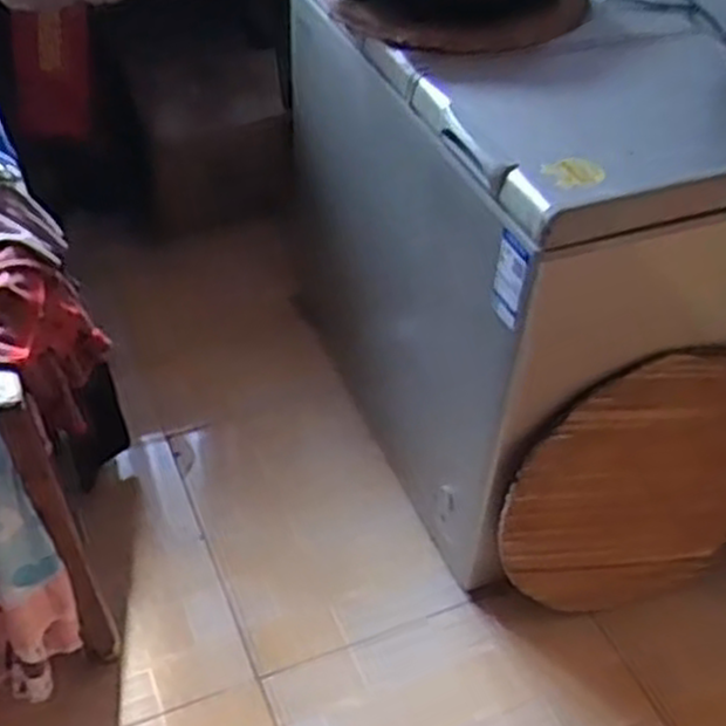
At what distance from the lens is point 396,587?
70.03 inches

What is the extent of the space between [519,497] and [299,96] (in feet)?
3.079

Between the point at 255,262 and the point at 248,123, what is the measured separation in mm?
339

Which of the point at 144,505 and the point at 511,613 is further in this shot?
the point at 144,505

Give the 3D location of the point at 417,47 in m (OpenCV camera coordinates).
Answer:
(0.084, -0.492, 1.440)

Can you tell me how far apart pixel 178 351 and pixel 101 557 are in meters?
0.677

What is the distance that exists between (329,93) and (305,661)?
1.010 m

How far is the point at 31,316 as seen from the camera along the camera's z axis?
1.226 m

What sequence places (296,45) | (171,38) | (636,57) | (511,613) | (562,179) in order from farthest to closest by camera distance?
(171,38), (296,45), (511,613), (636,57), (562,179)

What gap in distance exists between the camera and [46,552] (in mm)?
1310

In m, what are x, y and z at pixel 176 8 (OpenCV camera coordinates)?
(-0.436, -0.823, 2.135)

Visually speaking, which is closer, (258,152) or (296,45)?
(296,45)

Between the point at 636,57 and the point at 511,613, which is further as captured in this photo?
the point at 511,613

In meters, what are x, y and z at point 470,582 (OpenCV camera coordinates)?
(0.195, 0.402, 1.653)

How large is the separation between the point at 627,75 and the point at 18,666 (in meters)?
1.281

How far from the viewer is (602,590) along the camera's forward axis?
166.5 centimetres

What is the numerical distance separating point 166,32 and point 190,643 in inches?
55.50

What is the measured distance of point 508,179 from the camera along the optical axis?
1.183 meters

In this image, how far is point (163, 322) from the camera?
2.309 m

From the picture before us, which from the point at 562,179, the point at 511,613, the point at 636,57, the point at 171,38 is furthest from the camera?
the point at 171,38

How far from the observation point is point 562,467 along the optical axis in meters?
1.494

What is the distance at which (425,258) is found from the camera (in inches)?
57.79

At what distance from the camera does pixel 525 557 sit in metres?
1.584
